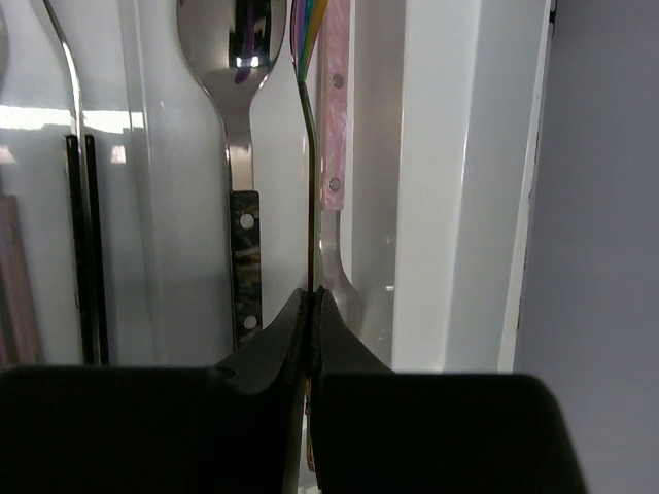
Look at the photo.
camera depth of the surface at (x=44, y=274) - 14.4 centimeters
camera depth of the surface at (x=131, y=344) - 16.5 centimeters
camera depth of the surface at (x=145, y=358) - 16.9 centimeters
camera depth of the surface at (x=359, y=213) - 21.1 centimeters
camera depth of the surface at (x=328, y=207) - 20.2 centimeters
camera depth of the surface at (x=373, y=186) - 20.6 centimeters
